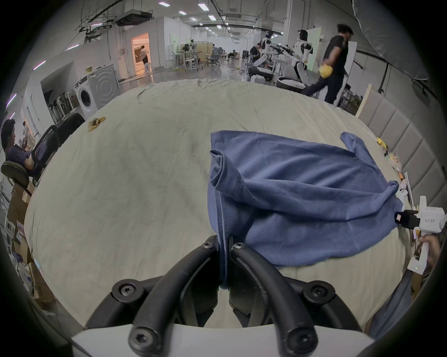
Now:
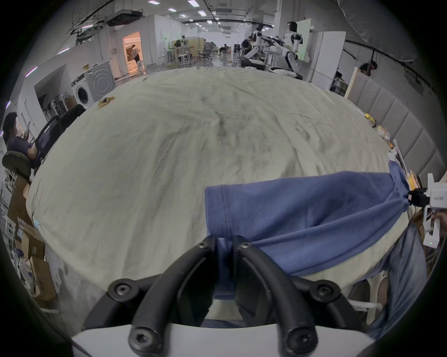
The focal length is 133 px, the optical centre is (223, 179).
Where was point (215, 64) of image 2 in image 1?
[223, 71]
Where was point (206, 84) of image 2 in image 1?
[202, 113]
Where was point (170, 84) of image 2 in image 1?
[162, 109]
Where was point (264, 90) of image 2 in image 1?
[272, 124]
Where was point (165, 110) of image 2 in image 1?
[145, 165]
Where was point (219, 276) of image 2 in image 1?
on the gripper
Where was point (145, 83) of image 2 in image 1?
[138, 101]
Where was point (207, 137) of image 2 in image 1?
[188, 235]
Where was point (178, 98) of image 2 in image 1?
[164, 140]
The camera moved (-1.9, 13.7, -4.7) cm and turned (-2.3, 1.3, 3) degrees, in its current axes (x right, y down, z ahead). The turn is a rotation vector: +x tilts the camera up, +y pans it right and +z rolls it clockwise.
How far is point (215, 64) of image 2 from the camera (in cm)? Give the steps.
Match in image 1: (223, 71)
Lens distortion: too large to triangulate
Estimated depth ≈ 342.3 cm
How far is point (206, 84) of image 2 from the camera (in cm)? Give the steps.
Match in image 1: (202, 113)
Lens distortion: too large to triangulate
Estimated depth ≈ 39.8 cm
